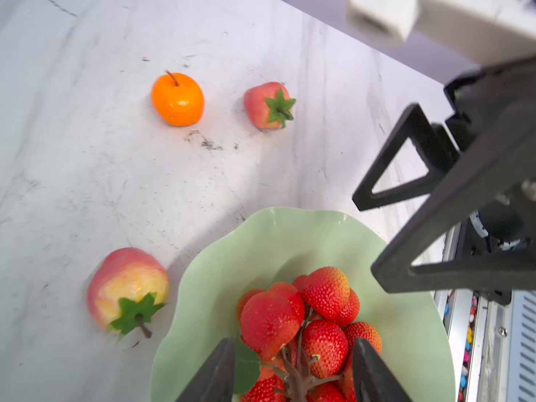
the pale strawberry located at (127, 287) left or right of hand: left
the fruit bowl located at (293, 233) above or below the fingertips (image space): above
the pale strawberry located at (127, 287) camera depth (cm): 19.3
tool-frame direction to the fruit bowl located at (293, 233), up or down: down
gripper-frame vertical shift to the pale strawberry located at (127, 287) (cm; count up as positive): -4.6
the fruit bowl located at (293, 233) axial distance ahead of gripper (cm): 14.3
